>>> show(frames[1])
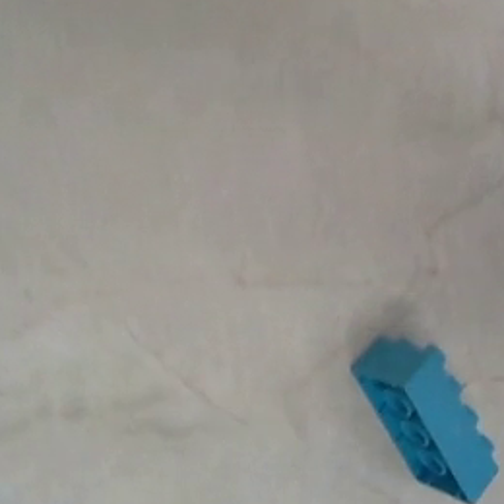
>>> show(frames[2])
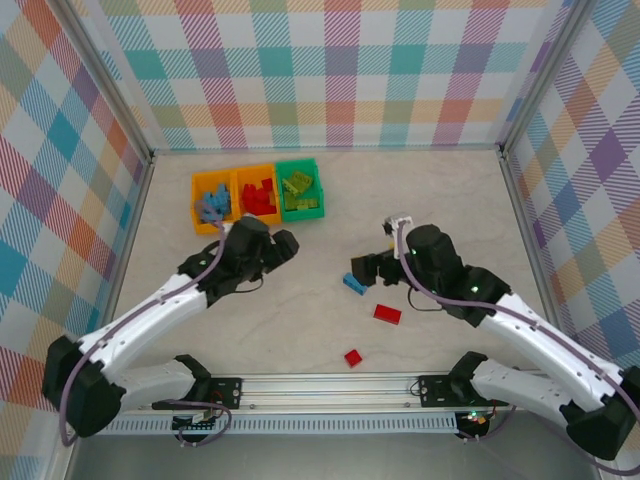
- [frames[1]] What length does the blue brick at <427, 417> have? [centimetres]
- Around 7.0 cm long.
